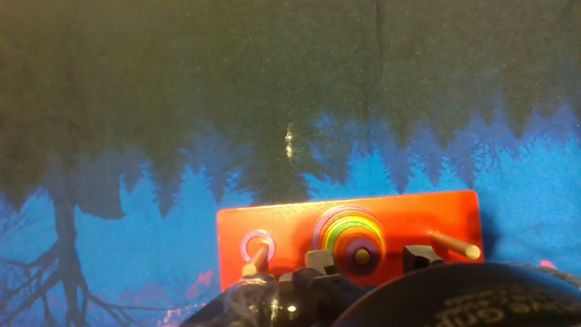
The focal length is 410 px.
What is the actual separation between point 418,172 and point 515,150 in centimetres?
7.0

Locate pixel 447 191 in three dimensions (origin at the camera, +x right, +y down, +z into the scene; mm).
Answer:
(107, 18, 292)

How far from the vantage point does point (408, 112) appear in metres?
0.295

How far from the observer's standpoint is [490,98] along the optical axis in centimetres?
29.5

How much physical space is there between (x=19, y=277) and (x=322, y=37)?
0.904 feet

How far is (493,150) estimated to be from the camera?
293mm

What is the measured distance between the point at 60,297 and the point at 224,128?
0.166 meters

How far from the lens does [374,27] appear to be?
11.73 inches

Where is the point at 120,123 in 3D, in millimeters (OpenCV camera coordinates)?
(-127, -31, 297)

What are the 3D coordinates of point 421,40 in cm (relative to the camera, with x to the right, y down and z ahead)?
(9.0, -9.1, 29.7)

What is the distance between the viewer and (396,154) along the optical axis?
29.4 cm

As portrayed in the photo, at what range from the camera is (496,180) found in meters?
0.292

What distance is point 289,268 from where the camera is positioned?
28.1cm

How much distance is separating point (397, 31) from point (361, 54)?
0.030 m

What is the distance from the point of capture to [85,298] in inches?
11.42

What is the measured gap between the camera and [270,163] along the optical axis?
295 millimetres

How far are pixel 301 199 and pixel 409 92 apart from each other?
10.9 centimetres

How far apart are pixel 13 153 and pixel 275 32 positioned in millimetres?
208
